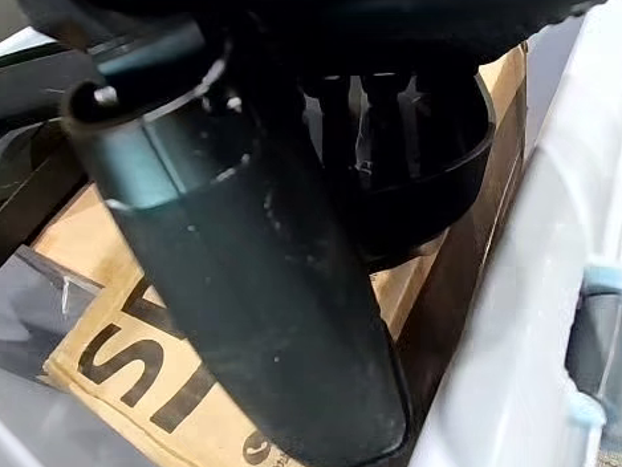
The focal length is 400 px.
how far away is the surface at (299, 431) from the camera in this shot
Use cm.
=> 8.5 centimetres.
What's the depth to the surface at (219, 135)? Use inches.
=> 2.1 inches.
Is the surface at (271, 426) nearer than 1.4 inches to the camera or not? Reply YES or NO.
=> NO.
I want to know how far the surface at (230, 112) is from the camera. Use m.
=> 0.053 metres.
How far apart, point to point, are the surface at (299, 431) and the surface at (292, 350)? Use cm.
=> 2.4 centimetres.
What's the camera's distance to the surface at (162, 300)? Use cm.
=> 7.0 centimetres.
